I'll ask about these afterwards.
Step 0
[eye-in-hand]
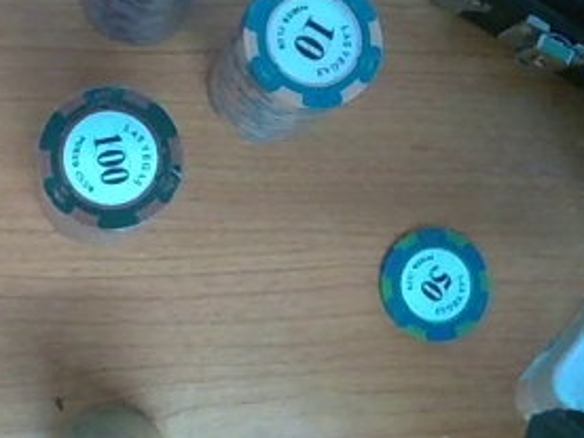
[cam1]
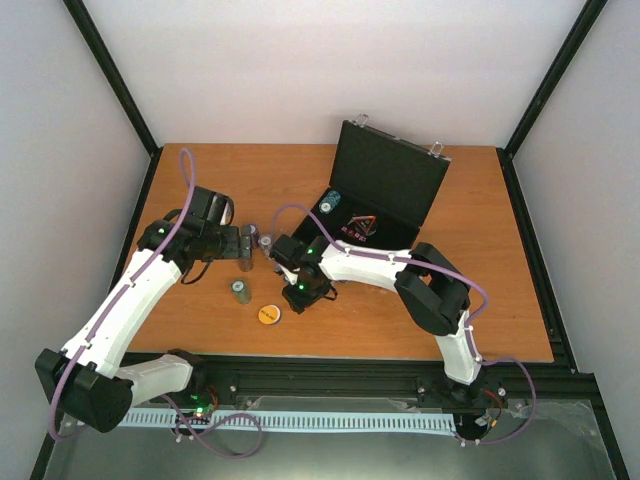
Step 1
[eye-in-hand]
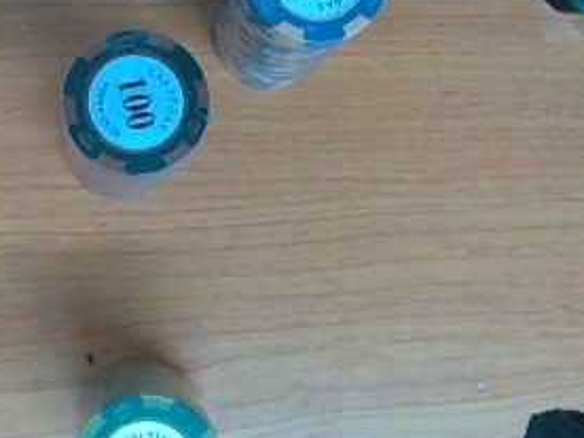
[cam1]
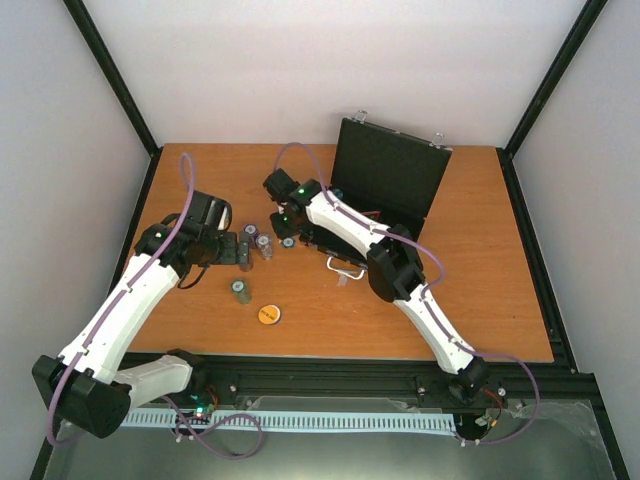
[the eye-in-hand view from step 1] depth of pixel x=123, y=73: 21.6cm
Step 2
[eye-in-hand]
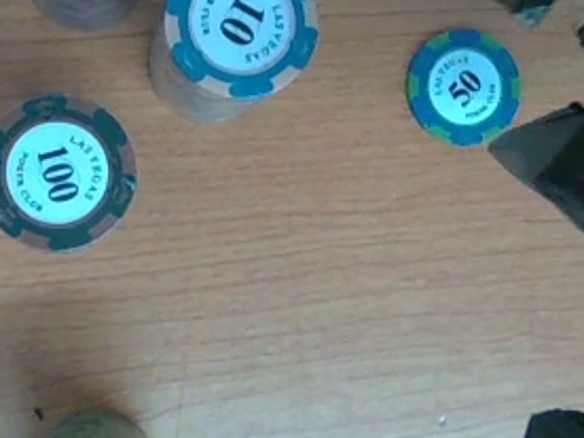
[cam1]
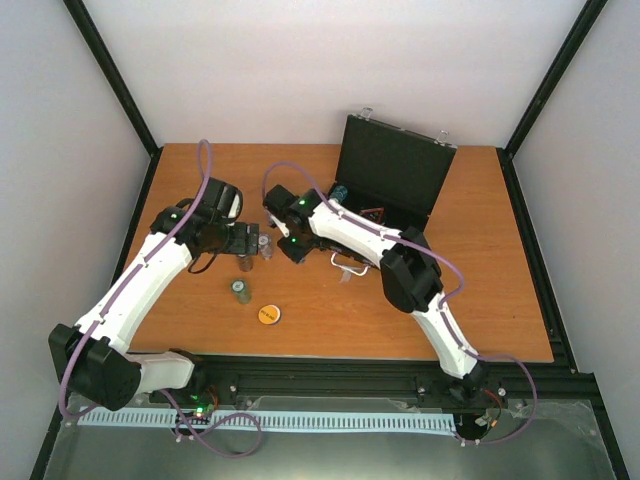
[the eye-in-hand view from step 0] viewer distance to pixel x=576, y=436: 9.2cm
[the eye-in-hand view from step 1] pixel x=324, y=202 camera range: 29.9cm
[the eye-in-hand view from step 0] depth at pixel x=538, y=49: 29.9cm
